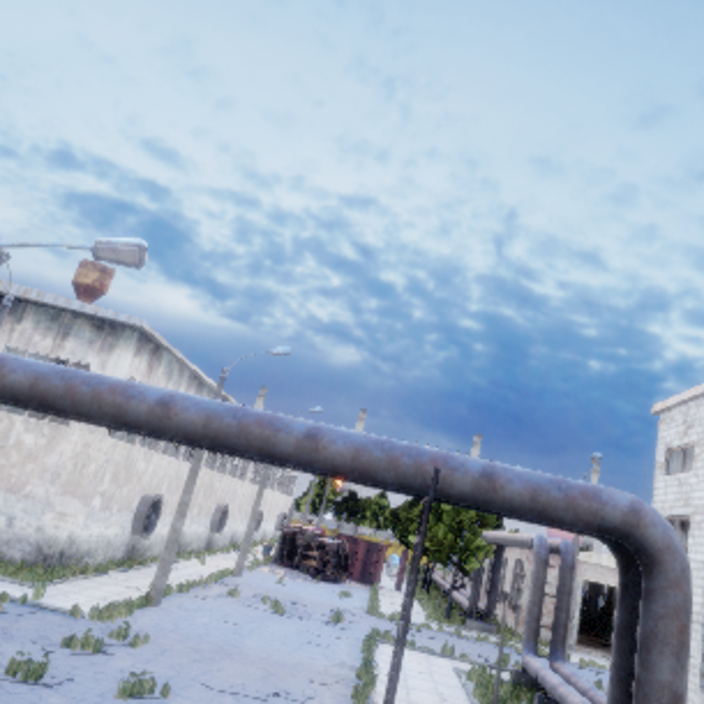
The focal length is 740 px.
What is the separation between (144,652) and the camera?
22.0 metres

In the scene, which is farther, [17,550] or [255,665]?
[17,550]

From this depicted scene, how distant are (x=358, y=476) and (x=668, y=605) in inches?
153

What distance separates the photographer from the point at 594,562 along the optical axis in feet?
155

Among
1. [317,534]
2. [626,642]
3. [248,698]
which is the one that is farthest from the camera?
[317,534]

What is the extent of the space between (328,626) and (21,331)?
18.1 meters

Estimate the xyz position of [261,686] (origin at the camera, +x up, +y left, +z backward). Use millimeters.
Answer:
(-8314, 2137, -20944)

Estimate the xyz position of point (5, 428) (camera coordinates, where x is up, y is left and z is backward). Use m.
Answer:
(-2.67, 13.67, -31.97)

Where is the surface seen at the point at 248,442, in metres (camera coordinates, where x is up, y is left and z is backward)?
(-1.00, 1.21, -9.47)

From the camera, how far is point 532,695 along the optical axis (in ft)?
87.3

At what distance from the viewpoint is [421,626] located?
39.6 m

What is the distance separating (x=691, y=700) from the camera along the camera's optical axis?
2391cm

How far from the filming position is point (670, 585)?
889 cm

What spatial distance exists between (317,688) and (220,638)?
213 inches

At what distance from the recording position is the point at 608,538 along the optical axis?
33.0ft

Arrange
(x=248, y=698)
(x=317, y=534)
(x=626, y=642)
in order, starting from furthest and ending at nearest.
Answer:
(x=317, y=534) → (x=248, y=698) → (x=626, y=642)

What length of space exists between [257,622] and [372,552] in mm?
30717

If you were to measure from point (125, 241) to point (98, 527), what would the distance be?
24.4 metres

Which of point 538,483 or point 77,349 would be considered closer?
point 538,483

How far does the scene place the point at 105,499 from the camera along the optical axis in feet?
113

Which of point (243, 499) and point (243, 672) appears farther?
point (243, 499)

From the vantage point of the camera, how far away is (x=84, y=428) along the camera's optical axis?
31.8 meters

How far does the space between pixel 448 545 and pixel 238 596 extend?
14.5 metres
